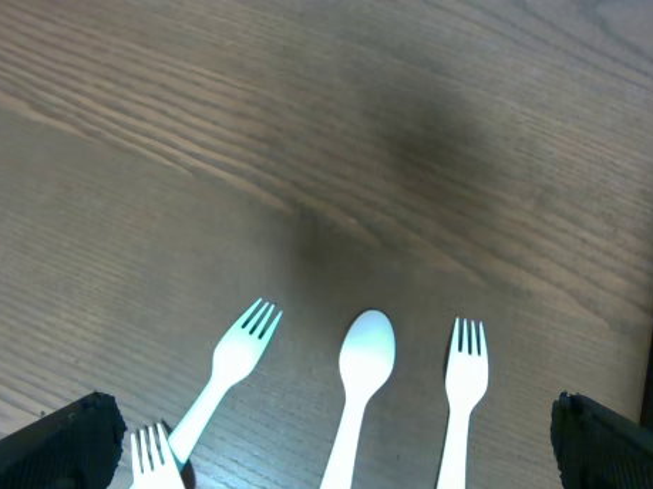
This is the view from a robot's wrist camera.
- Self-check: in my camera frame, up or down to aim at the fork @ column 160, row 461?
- Camera frame says down.
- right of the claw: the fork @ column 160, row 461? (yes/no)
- no
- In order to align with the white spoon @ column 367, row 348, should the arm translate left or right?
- Confirmed: right.
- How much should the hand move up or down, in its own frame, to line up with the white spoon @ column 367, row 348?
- You'd move 10.4 cm down.
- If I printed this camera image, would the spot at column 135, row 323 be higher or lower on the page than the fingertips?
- In the camera image, the spot at column 135, row 323 appears higher than the fingertips.
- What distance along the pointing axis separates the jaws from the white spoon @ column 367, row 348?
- Roughly 16.0 cm ahead of the tips.
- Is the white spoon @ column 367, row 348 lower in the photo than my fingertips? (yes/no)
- No.
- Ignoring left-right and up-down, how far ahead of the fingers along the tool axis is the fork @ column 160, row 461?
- The fork @ column 160, row 461 is 11.5 cm ahead.
